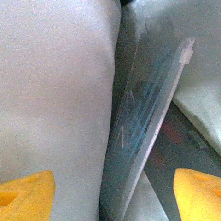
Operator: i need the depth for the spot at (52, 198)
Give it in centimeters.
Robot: About 9.1 centimeters.
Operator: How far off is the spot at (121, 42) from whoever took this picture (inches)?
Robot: About 9.6 inches.
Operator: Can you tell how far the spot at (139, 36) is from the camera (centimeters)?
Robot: About 21.1 centimeters.
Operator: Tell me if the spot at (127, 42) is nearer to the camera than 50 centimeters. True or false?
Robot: True.
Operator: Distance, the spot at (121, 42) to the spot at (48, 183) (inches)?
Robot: About 8.2 inches.
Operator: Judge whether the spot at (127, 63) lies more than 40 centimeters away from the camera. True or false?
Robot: False.
